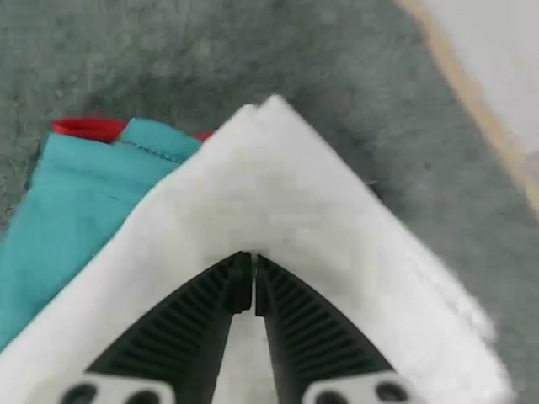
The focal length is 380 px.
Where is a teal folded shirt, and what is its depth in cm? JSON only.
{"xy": [77, 194], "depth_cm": 13.2}
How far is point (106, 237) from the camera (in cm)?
13.2
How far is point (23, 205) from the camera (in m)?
0.130
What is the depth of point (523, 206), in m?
0.258
